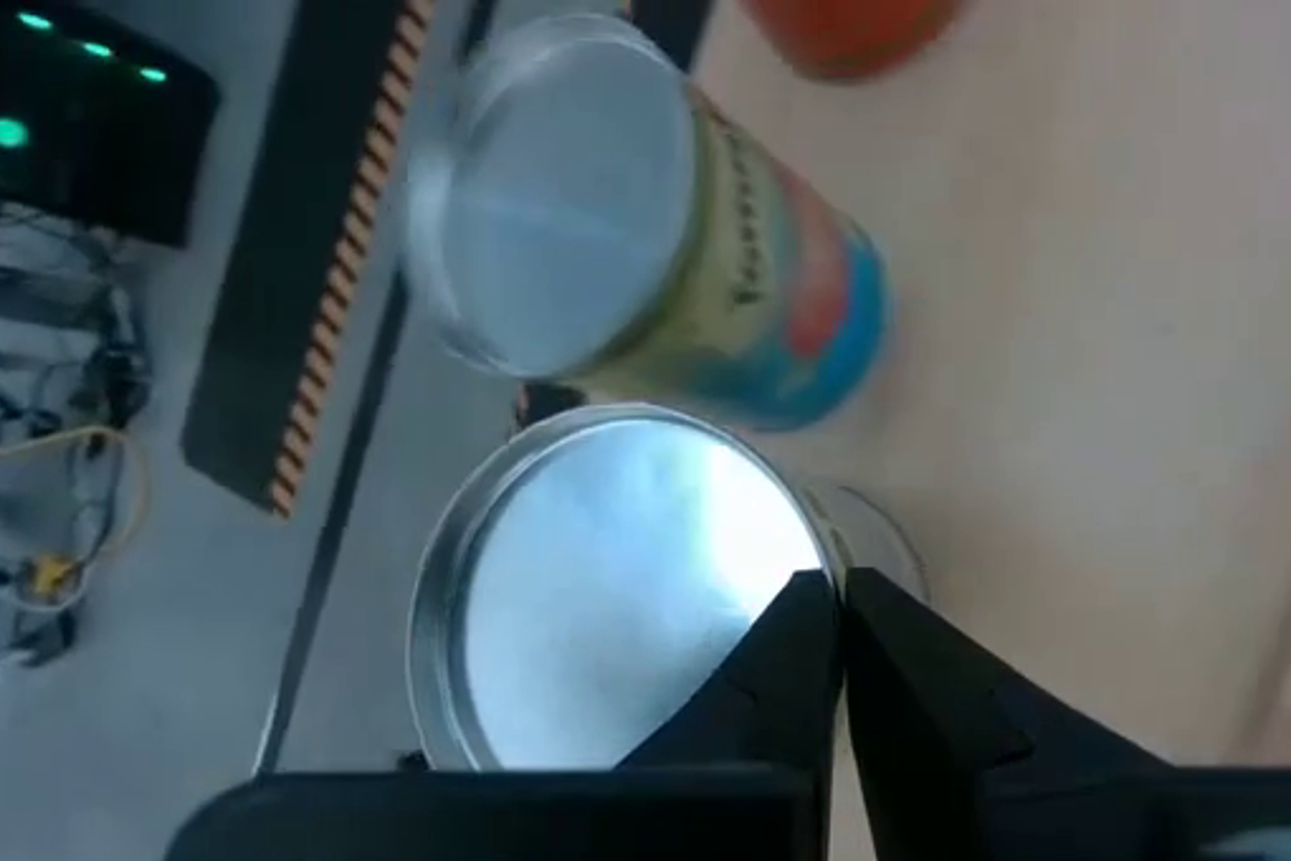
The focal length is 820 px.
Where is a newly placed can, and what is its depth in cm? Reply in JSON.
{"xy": [641, 267], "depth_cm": 13.9}
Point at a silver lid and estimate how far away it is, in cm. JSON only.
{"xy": [553, 188], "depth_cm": 15.1}
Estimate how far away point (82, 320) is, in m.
2.316
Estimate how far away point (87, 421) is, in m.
2.334
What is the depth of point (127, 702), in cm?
216.1
